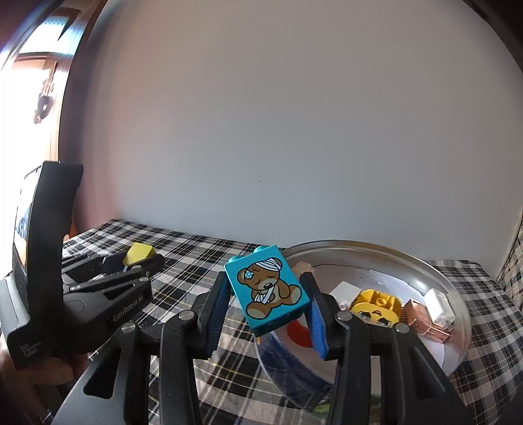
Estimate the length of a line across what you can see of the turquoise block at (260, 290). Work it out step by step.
Physical span ≈ 3.0 cm
Endpoints: (238, 301), (294, 274)
Span in the image = √((294 - 238)² + (301 - 274)²) = 62 px
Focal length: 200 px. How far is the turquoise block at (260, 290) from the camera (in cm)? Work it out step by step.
Distance = focal length · physical span / span in the image = 200 · 3.0 / 62 = 9.7 cm
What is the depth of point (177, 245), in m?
0.41
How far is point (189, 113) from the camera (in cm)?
39.5
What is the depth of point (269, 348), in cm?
13.8
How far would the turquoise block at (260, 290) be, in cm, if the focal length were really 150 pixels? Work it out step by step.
Distance = focal length · physical span / span in the image = 150 · 3.0 / 62 = 7.3 cm
